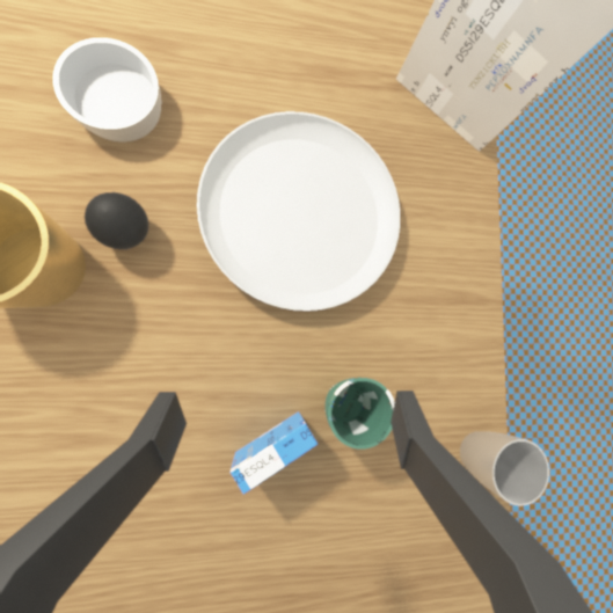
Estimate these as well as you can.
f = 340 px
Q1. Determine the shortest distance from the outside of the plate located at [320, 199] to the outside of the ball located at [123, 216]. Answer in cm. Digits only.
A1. 3.6

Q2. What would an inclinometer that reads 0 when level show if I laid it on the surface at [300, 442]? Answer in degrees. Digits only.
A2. 0

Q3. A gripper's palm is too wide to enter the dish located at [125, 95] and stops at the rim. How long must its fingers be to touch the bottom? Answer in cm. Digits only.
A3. 1.8

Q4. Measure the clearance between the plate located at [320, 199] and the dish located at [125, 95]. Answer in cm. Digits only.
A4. 5.3

